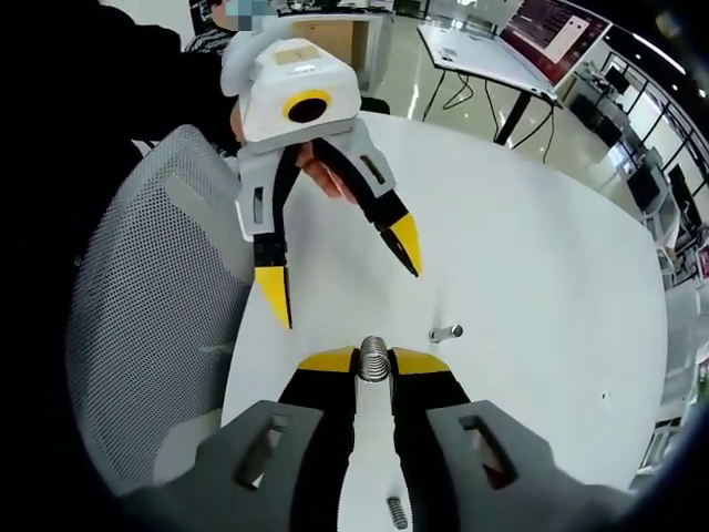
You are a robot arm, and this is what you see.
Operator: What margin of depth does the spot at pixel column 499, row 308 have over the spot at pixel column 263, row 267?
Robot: 116 mm.
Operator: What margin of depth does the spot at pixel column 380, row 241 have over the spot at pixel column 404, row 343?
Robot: 55 mm.
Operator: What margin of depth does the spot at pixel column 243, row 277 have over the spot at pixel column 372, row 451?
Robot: 90 mm.
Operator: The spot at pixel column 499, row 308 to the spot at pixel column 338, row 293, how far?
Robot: 205 mm.
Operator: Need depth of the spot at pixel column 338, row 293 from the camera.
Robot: 259 mm.
